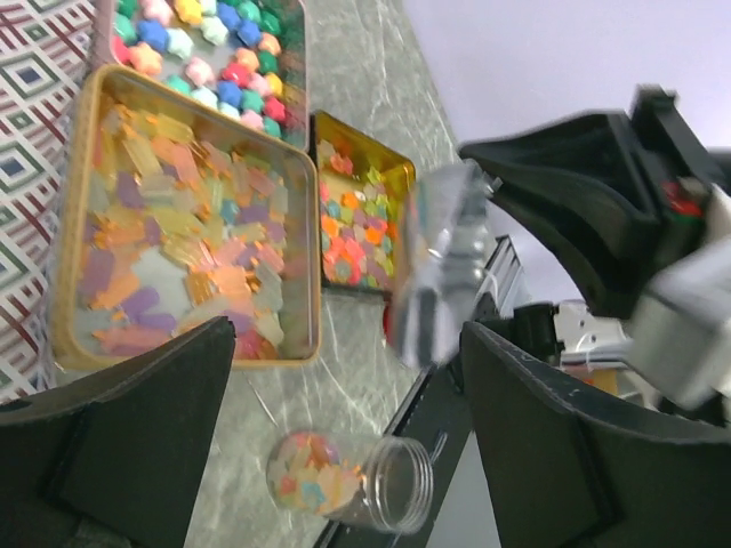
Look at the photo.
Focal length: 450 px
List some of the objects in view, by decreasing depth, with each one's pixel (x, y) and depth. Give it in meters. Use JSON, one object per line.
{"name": "black plastic tray", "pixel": [392, 161], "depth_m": 0.534}
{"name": "clear plastic tray", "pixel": [292, 71], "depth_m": 0.437}
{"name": "beige plastic tray", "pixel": [299, 315], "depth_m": 0.380}
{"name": "clear plastic jar", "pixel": [385, 483], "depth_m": 0.313}
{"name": "clear plastic tray", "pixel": [79, 320], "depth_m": 0.269}

